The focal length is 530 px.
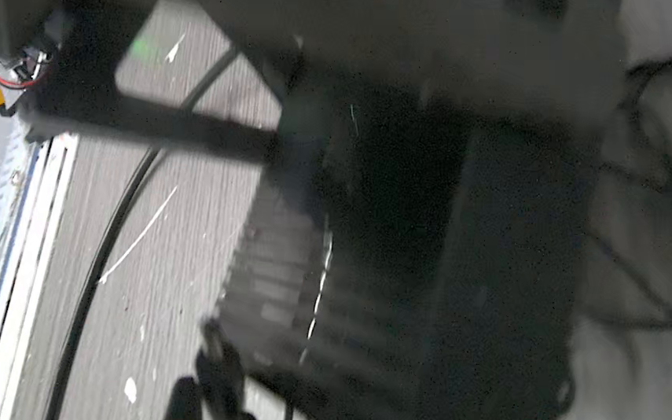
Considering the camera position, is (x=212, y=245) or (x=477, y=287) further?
(x=212, y=245)

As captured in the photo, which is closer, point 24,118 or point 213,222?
point 24,118

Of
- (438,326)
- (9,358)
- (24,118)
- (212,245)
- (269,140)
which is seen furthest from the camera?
(9,358)

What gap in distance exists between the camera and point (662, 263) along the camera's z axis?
15.4 centimetres

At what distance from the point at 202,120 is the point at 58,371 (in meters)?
0.243

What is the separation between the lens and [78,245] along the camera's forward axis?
327 mm

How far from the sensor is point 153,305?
265 millimetres

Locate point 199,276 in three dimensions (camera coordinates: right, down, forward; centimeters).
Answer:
(-6.7, 2.9, 25.2)

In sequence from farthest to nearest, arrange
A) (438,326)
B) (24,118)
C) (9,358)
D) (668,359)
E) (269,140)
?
(9,358) > (668,359) > (269,140) > (24,118) > (438,326)

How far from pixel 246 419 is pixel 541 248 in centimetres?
5.2

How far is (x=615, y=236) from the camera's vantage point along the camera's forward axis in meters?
0.161

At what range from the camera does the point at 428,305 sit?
70mm

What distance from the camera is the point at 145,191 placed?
0.978ft

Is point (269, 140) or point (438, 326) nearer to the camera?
point (438, 326)

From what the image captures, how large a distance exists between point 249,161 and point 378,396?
69mm

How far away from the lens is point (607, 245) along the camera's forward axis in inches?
6.37

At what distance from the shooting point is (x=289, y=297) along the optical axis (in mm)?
96

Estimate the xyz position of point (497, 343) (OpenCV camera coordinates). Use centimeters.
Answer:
(1.9, 1.5, 7.3)

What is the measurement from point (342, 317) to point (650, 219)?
0.364ft

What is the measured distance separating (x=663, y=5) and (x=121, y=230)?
0.268 meters

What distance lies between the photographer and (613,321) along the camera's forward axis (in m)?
0.157

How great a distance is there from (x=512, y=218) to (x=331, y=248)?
2.9cm

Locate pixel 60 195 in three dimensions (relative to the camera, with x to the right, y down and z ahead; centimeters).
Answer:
(-20.3, -0.9, 36.0)
